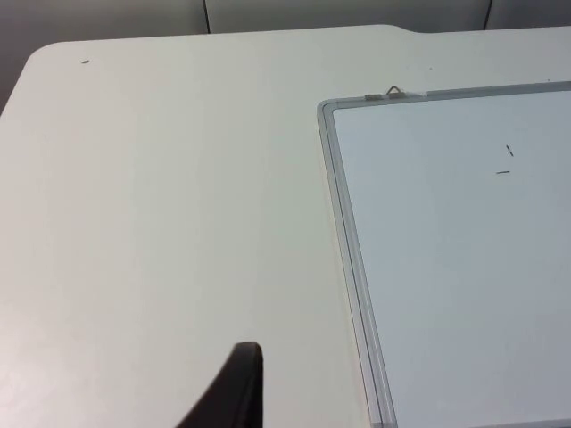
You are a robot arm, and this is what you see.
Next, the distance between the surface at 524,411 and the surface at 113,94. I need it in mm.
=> 542 mm.
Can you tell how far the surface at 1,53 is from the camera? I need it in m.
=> 0.821 m.
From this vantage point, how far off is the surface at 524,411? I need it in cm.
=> 38.3 cm.
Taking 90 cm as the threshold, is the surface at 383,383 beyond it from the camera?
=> No.
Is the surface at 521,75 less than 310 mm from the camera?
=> No.
